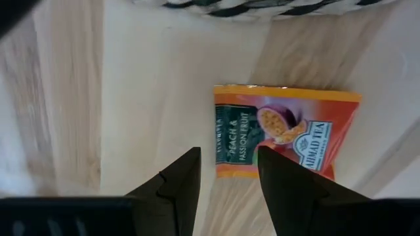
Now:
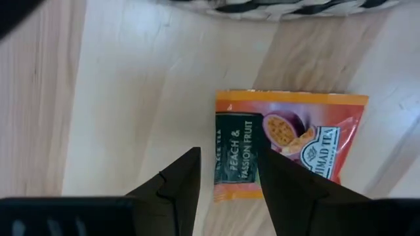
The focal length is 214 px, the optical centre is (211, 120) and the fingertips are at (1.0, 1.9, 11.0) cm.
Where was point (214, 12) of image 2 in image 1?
[208, 16]
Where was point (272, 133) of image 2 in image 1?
[266, 124]
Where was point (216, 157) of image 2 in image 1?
[217, 142]
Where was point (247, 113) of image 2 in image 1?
[242, 105]
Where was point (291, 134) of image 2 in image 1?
[283, 126]
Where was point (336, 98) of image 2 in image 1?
[329, 94]
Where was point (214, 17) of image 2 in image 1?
[209, 20]
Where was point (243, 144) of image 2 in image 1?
[240, 132]
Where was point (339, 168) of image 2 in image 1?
[331, 159]
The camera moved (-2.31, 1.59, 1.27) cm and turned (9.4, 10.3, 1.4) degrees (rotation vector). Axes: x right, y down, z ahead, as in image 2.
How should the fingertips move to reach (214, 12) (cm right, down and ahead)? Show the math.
Match in image 1: (208, 16)
Lens distortion: small
Without the rotation = (208, 16) rotated by (-9.4, -10.3, -1.4) degrees = (168, 56)
Parallax in x = 168 − 214 = -46 px
Pixels from centre = 168 − 211 = -43 px
Depth = (focal length × move right − pixels from centre × move ahead) ÷ parallax = (214 × (-2.31) − (-43) × 1.27) ÷ (-46) = (-494.34 − (-54.61)) ÷ (-46) = -439.73 ÷ (-46) = 9.6 cm
Right of the camera = (x − centre x) × depth ÷ focal length = (214 − 211) × 9.6 ÷ 214 = 0.1 cm
Down from the camera = (y − centre y) × depth ÷ focal length = (12 − 120) × 9.6 ÷ 214 = -4.8 cm
From the fingertips = (right, down, depth) − fingertips = (0.1, -4.8, 9.6) − (1.0, 1.9, 11.0) = (-0.9, -6.7, -1.4) cm
Between the fingers? no
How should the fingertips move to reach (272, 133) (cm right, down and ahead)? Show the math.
Match in image 1: (266, 124)
Lens distortion: small
Without the rotation = (266, 124) rotated by (-9.4, -10.3, -1.4) degrees = (227, 158)
Parallax in x = 227 − 272 = -45 px
Pixels from centre = 227 − 211 = 16 px
Depth = (focal length × move right − pixels from centre × move ahead) ÷ parallax = (214 × (-2.31) − 16 × 1.27) ÷ (-45) = (-494.34 − 20.32) ÷ (-45) = -514.66 ÷ (-45) = 11.4 cm
Right of the camera = (x − centre x) × depth ÷ focal length = (272 − 211) × 11.4 ÷ 214 = 3.2 cm
Down from the camera = (y − centre y) × depth ÷ focal length = (133 − 120) × 11.4 ÷ 214 = 0.7 cm
From the fingertips = (right, down, depth) − fingertips = (3.2, 0.7, 11.4) − (1.0, 1.9, 11.0) = (2.2, -1.2, 0.4) cm
Between the fingers? maybe
